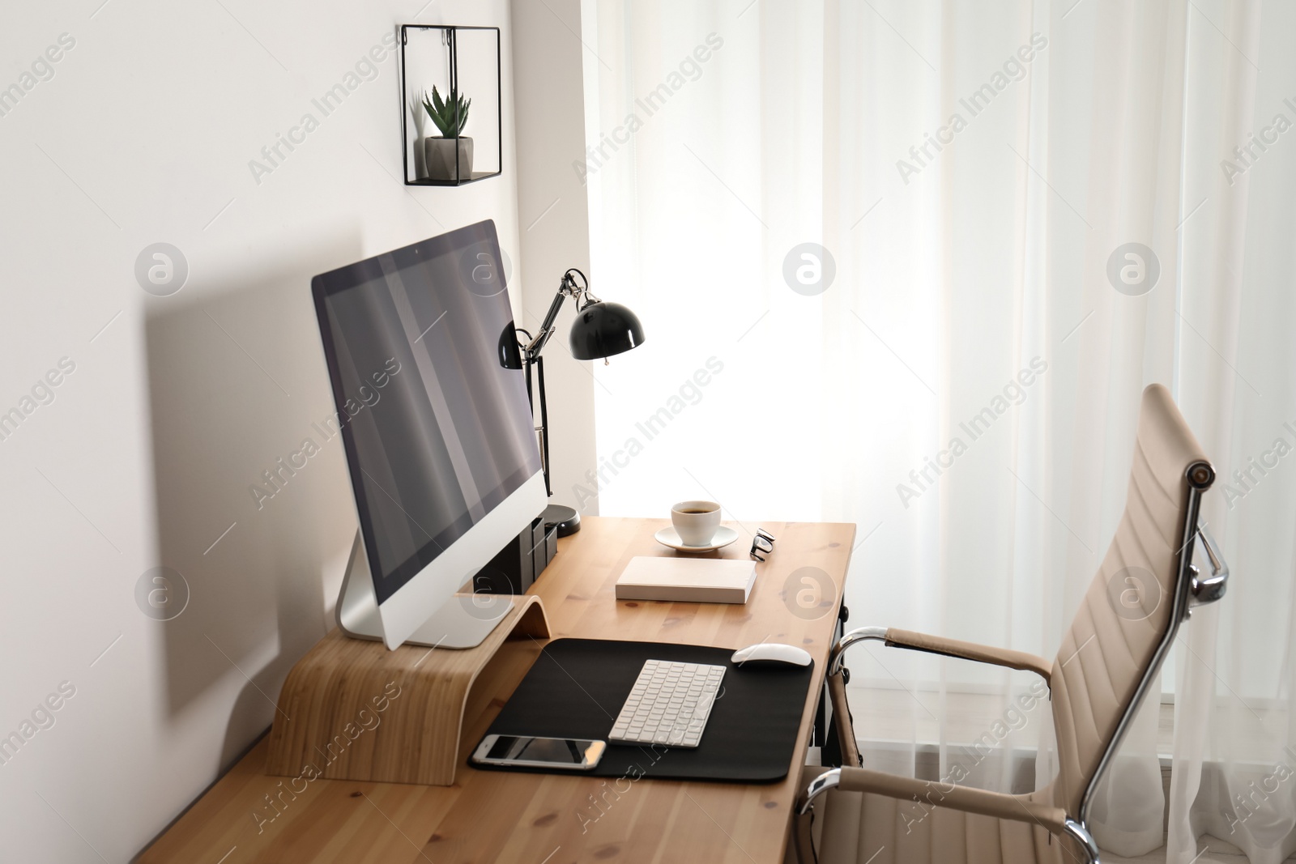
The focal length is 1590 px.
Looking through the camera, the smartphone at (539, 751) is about 184cm away.
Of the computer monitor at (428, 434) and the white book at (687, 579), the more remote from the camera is the white book.
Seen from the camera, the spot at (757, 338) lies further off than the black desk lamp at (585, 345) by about 68cm.
